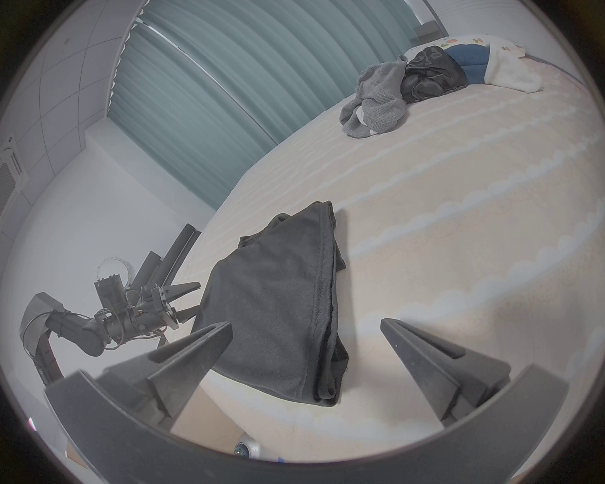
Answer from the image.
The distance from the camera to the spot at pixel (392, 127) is 25.0 centimeters.
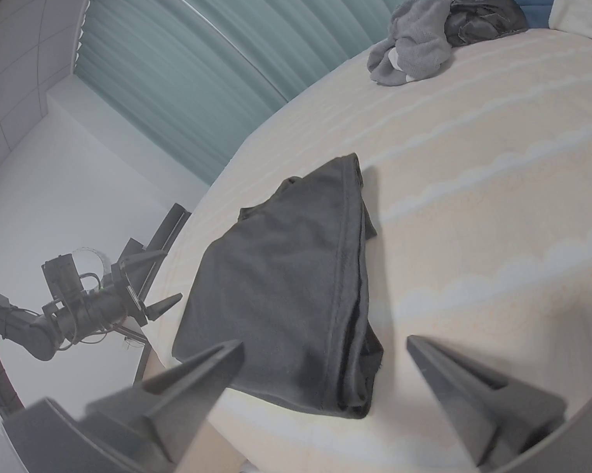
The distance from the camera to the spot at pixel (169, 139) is 207.3 centimeters.
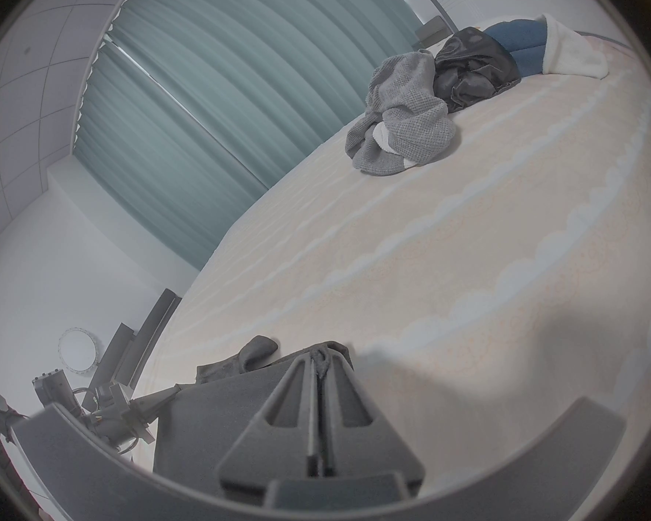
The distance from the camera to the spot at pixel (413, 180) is 18.6 centimeters.
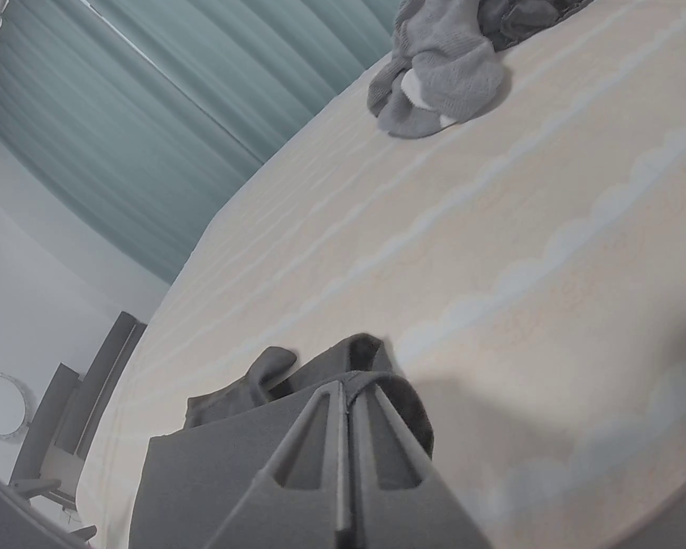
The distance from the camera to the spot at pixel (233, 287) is 39.6 centimeters.
